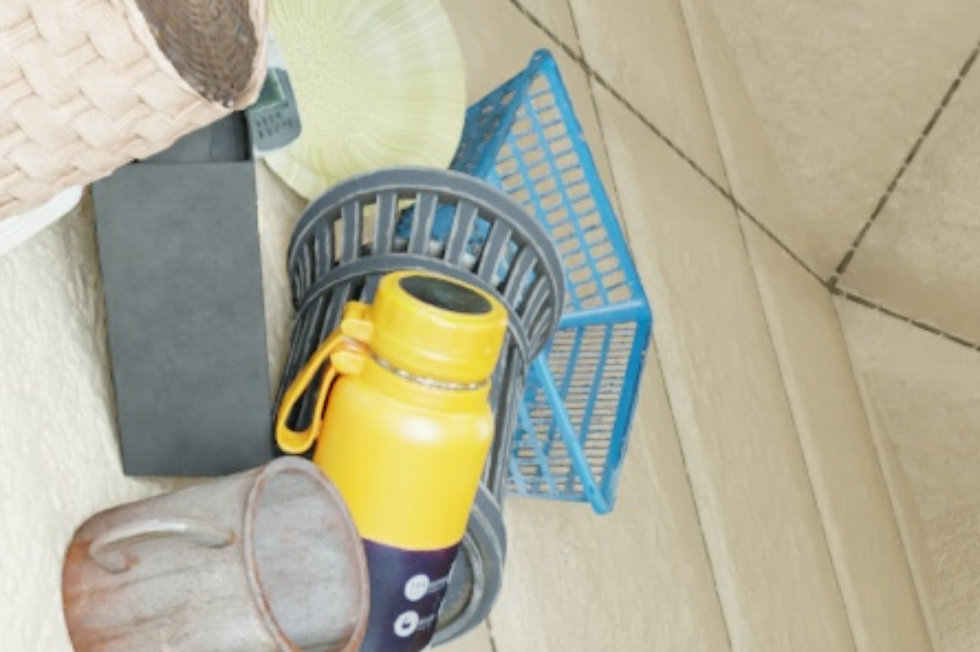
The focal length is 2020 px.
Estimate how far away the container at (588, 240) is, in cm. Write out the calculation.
Opposite edges: (532, 54), (612, 509)
Real span ≈ 35.0 cm
Apparent span = √((612 − 532)² + (509 − 54)²) = 462 px
Distance = focal length × real span ÷ apparent span = 2020 × 35.0 ÷ 462 = 153.0 cm
